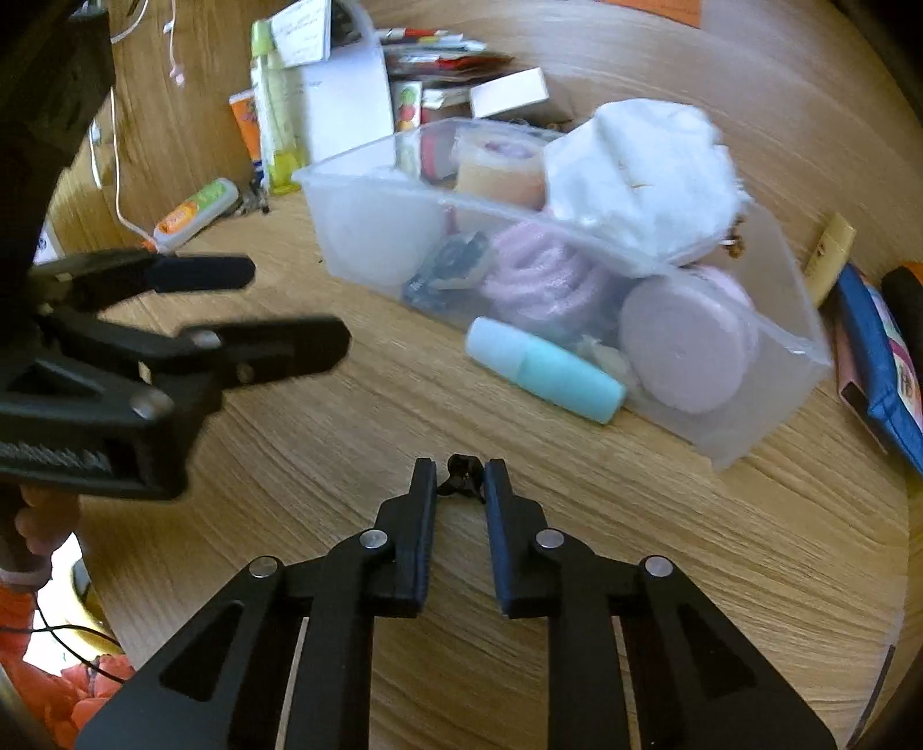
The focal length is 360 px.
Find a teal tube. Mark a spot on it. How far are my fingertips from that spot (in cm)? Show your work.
Where the fingertips would meet: at (458, 481), depth ≈ 12.9 cm
Teal tube: at (546, 370), depth ≈ 14.1 cm
Forward = object depth − fingertip depth = 14.1 − 12.9 = 1.2 cm
Right of the fingertips ≈ 3.5 cm
Down from the fingertips ≈ -4.2 cm
Total distance = √(forward² + right² + down²) = √(1.2² + 3.5² + (-4.2)²) = 5.6 cm
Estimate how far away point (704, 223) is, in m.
0.091
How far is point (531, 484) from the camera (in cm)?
13.0
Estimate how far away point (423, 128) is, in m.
0.216
